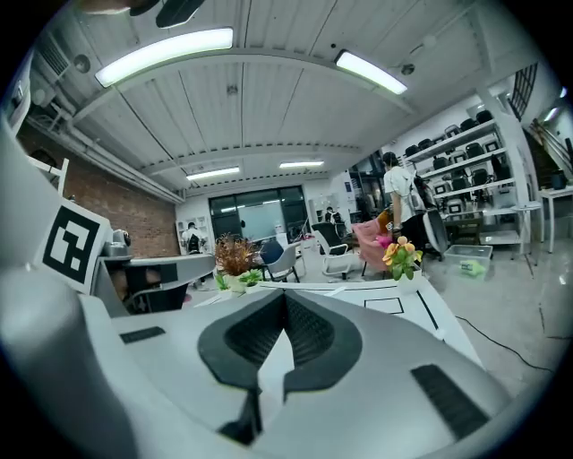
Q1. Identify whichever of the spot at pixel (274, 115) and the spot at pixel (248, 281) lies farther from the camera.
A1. spot at pixel (274, 115)

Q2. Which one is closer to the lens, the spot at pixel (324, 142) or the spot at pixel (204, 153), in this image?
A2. spot at pixel (204, 153)

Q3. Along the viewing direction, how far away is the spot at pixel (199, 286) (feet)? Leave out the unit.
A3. 9.6

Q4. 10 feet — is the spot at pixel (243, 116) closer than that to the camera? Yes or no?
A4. yes

